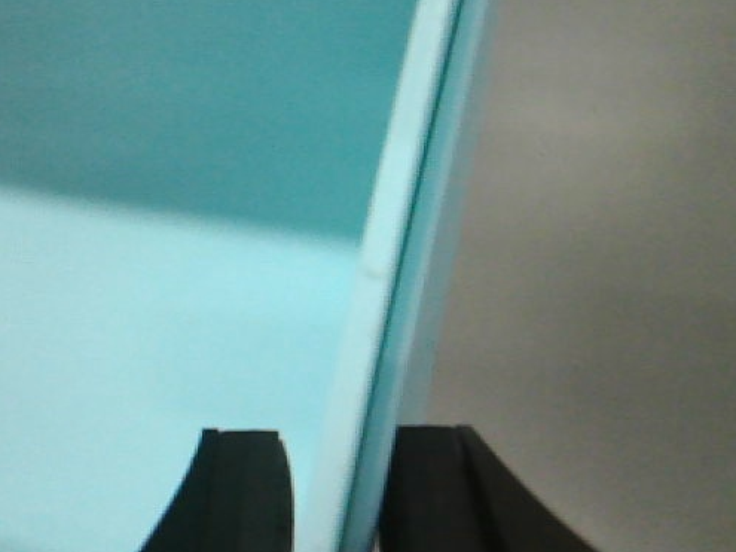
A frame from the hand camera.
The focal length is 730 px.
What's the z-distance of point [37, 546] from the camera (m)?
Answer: 0.203 m
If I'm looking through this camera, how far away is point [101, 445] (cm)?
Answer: 19.6 cm
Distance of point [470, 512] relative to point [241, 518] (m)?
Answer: 0.028 m
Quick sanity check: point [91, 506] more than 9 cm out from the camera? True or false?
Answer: true
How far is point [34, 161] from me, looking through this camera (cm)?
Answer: 22.3 cm
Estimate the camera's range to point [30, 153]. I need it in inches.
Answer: 8.8 in
